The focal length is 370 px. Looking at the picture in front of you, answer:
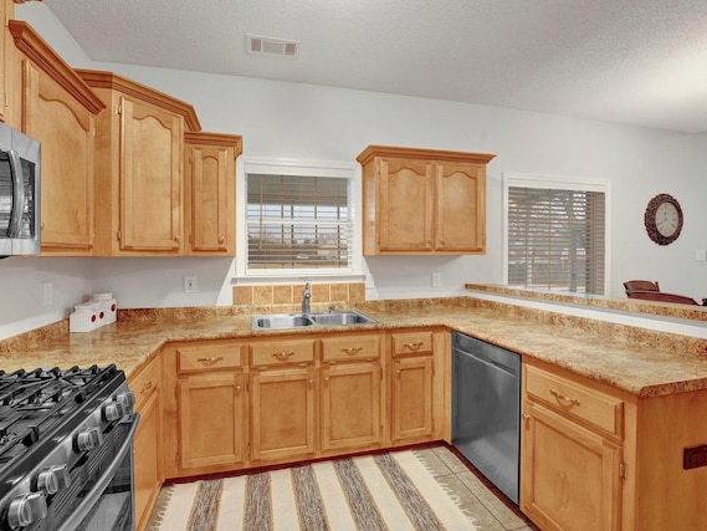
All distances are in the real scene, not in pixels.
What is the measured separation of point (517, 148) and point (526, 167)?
0.20 metres

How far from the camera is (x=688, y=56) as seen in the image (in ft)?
9.05

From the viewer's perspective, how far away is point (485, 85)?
3.12 metres

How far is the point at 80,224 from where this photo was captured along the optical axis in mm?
1807

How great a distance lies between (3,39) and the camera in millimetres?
1213

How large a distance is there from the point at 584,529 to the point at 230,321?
2222mm

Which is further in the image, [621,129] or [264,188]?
[621,129]

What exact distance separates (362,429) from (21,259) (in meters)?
2.15

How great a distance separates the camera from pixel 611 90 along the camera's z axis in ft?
10.7

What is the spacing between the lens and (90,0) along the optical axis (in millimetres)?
2008

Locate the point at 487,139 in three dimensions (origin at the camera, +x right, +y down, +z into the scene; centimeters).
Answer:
(127, -119, 355)

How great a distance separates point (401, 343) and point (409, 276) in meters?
0.90

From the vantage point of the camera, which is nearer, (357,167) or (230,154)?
(230,154)

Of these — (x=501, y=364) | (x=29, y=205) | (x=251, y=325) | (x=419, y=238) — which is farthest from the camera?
(x=419, y=238)

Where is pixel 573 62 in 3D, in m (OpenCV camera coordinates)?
(1.62, -1.50, 2.80)

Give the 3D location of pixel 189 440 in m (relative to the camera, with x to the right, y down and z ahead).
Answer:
(-0.97, 1.03, 2.15)

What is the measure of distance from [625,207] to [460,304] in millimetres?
2296

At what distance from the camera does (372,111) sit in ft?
10.5

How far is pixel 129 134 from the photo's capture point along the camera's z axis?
6.71 ft

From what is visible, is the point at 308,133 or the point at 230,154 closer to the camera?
the point at 230,154

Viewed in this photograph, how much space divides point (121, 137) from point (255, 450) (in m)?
1.98

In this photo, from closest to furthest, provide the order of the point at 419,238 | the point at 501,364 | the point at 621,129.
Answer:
the point at 501,364, the point at 419,238, the point at 621,129

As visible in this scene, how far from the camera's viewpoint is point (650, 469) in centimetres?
137
